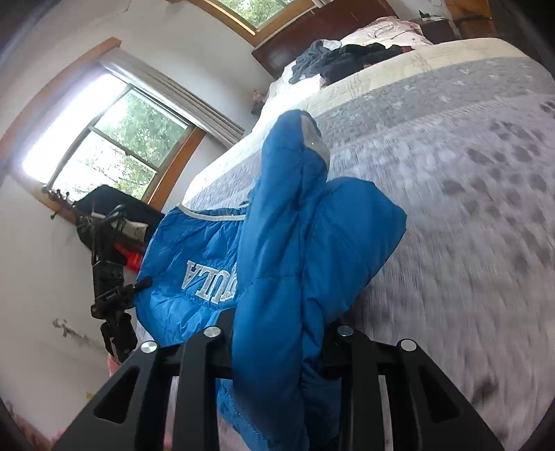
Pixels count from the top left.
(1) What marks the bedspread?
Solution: Dark grey spots
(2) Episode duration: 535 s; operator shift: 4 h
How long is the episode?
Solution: 535 s
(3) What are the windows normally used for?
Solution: They let in daylight and fresh air.
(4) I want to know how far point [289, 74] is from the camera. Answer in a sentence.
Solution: The z-distance from the camera to point [289, 74] is 177.3cm.
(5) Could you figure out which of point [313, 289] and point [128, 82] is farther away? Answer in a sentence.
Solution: Of the two, point [313, 289] and point [128, 82], the farther is point [128, 82].
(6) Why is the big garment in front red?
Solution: It's blue, not red.
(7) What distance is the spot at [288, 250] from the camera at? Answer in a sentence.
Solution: The camera sees the spot at [288, 250] at a depth of 8.9cm.
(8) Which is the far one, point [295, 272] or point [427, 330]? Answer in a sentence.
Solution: Between point [295, 272] and point [427, 330], the more distant from the lens is point [427, 330].
